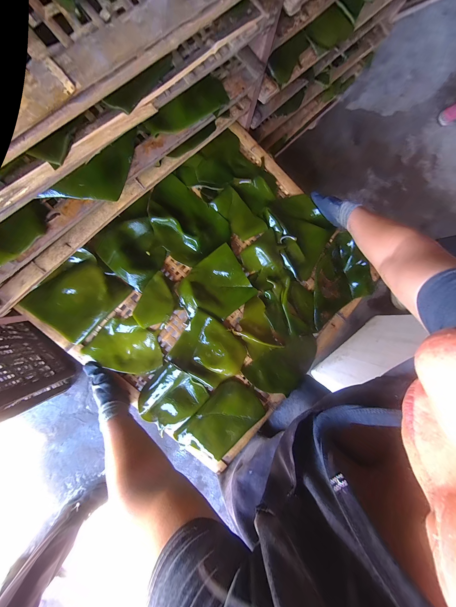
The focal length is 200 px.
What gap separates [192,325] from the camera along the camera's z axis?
53.3 centimetres

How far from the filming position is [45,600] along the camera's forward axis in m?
1.21

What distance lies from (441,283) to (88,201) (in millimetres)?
575

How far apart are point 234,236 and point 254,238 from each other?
57 millimetres

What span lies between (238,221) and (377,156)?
5.149 ft

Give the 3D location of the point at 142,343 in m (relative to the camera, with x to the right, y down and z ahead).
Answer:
(-0.225, 0.107, 0.537)

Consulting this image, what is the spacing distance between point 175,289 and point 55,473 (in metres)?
1.36

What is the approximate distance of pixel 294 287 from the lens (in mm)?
609

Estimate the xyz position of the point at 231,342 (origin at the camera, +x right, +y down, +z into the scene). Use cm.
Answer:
(0.8, 10.4, 54.6)

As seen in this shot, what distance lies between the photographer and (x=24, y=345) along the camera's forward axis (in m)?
0.84

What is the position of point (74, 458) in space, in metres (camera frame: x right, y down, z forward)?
(-0.822, 0.834, 1.089)

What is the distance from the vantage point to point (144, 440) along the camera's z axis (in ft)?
1.30

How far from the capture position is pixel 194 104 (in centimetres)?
42.2

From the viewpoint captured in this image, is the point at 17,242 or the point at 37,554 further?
the point at 37,554

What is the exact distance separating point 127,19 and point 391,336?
1332 mm

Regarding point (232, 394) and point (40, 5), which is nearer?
point (40, 5)

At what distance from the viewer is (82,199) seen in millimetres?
373

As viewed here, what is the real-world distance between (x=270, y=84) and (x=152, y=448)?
0.91 metres

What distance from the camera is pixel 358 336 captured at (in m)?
1.27

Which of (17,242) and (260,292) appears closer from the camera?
(17,242)

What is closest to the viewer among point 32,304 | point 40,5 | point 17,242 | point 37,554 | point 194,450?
point 40,5

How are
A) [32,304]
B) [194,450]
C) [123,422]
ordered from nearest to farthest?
[123,422] → [32,304] → [194,450]

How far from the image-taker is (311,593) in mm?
125
